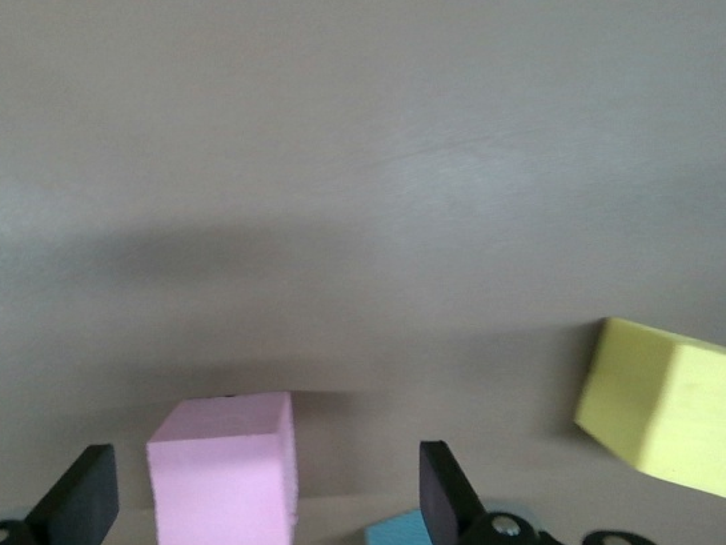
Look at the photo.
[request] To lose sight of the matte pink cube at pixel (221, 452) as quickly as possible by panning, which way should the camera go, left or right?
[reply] right
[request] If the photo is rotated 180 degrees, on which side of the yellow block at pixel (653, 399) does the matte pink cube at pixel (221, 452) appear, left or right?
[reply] right
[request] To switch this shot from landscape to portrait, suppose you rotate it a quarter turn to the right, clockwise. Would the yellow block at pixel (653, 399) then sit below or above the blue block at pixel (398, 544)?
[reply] below
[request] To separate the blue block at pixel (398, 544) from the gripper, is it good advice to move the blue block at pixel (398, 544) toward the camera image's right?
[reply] yes
